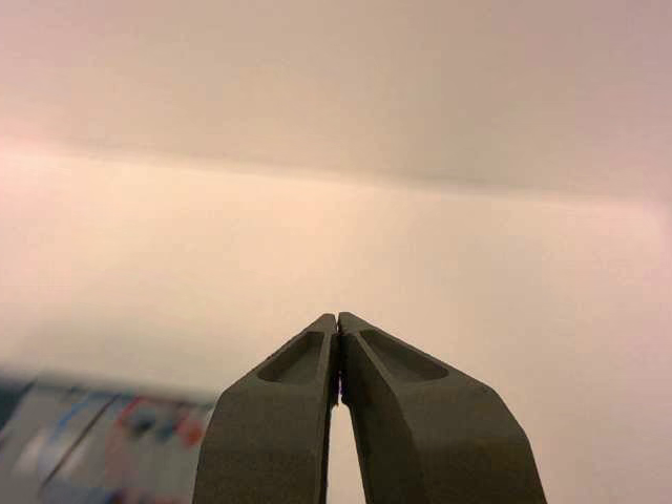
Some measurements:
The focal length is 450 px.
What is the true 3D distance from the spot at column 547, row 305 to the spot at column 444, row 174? ~8.3 inches.
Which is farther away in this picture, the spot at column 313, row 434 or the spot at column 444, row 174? The spot at column 444, row 174.
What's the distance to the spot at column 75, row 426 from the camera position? ~14.0 inches.
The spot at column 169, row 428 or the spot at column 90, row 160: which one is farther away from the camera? The spot at column 90, row 160.
